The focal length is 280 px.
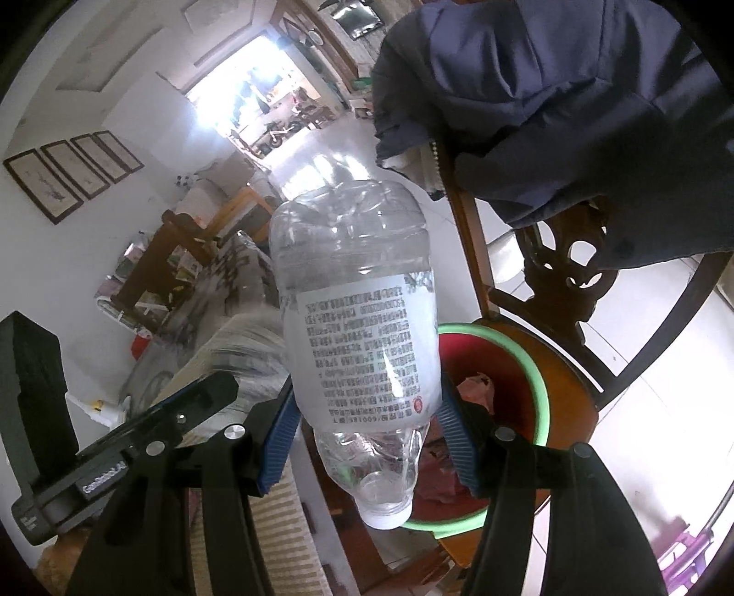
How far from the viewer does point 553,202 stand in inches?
8.93

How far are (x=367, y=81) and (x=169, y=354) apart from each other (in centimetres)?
356.6

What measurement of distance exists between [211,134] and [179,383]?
3.571m

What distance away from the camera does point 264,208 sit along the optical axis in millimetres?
1967

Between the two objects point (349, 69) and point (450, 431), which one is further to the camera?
point (349, 69)

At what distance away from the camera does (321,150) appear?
3182 millimetres

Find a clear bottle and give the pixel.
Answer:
[358, 321]

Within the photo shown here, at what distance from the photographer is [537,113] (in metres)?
0.151

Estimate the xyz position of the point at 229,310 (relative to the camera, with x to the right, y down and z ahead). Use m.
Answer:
(-0.261, 0.004, 0.488)

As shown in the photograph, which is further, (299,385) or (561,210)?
(561,210)

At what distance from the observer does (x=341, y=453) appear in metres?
0.104

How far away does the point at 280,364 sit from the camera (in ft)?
1.251

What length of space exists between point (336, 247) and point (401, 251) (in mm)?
20

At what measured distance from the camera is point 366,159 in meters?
2.328

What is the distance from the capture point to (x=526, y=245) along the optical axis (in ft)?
1.124

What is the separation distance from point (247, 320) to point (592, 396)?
606mm

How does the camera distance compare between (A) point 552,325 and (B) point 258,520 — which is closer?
(B) point 258,520

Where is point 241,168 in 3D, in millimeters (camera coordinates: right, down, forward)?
(-1522, -1683, 2852)
